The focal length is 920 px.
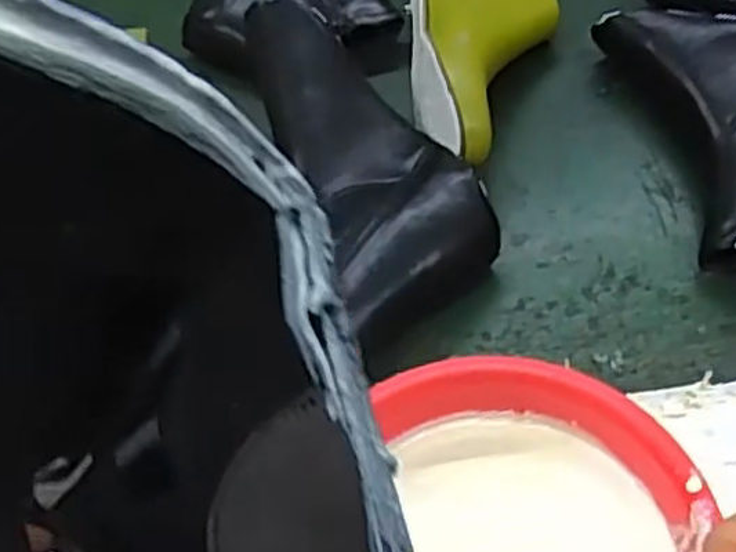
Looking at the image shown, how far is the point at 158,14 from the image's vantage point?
2.800 ft

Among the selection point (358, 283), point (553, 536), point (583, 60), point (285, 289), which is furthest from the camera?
point (583, 60)

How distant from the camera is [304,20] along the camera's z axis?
62.2 cm

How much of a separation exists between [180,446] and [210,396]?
17mm

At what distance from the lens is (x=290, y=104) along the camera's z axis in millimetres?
611

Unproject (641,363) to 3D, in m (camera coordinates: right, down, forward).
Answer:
(0.160, 0.051, 0.525)

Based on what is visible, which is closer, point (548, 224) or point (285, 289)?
point (285, 289)

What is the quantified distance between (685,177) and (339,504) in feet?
1.54

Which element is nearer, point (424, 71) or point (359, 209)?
point (359, 209)

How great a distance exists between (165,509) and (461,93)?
1.334ft

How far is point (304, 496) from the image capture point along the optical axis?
0.658 feet

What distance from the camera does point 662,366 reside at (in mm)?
522

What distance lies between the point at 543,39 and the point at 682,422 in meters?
0.33

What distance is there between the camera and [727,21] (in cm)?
59.3

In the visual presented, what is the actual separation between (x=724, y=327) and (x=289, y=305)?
41.5 cm

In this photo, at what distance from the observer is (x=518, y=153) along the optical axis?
0.64m

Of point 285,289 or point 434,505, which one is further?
point 434,505

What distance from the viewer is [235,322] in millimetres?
204

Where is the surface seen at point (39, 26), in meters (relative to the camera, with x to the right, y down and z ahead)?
(-0.052, -0.040, 0.152)

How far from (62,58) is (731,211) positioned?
0.46 metres

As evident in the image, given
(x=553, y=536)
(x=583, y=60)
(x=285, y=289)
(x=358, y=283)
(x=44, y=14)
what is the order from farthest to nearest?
1. (x=583, y=60)
2. (x=358, y=283)
3. (x=553, y=536)
4. (x=285, y=289)
5. (x=44, y=14)

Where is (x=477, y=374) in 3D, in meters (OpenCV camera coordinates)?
(0.050, 0.045, 0.416)

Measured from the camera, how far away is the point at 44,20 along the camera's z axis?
0.497 ft
